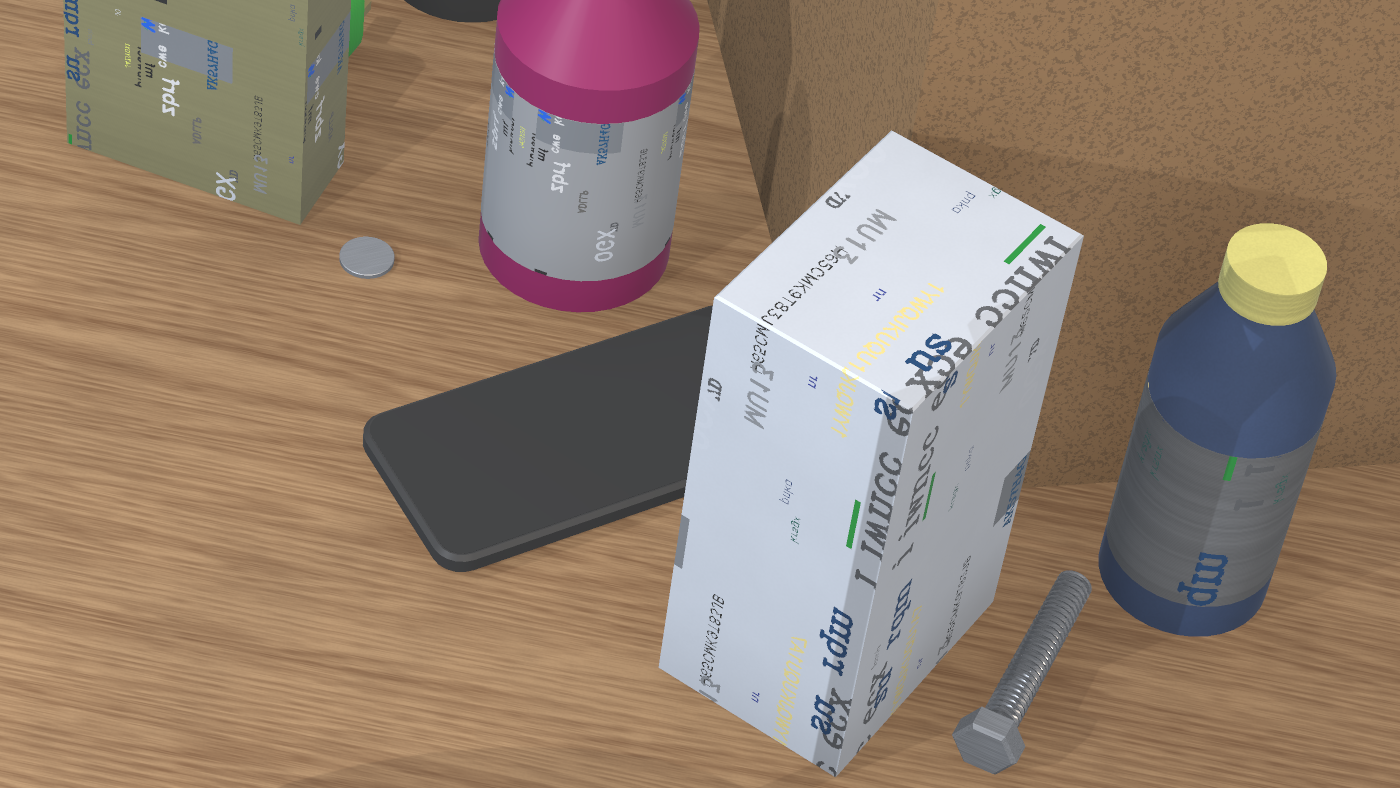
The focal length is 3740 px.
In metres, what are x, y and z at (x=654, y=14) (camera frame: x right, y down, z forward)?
(-0.014, -0.121, 1.192)

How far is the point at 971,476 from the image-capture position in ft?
3.608

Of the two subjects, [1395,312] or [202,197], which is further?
[202,197]

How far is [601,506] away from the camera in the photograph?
119.3cm

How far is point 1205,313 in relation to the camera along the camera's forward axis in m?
1.122

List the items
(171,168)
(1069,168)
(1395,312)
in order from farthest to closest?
(171,168), (1395,312), (1069,168)

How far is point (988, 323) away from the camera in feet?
3.427

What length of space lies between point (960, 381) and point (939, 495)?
0.051 meters

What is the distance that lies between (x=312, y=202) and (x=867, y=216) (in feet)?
0.915

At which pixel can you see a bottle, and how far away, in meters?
[1222, 440], 1.127 meters

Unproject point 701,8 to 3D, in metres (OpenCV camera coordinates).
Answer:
(0.001, -0.142, 1.376)

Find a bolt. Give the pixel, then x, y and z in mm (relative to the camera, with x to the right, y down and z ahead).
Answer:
[1022, 679], at (99, 88, 1154)

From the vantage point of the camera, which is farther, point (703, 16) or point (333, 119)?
point (703, 16)

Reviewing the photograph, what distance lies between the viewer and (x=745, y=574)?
3.629 feet

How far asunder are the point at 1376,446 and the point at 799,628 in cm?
24.6

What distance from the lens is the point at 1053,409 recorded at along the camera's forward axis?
47.33 inches

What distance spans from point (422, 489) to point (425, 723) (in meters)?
0.088

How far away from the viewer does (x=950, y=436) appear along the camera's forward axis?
3.481ft

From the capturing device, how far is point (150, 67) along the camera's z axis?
49.27 inches
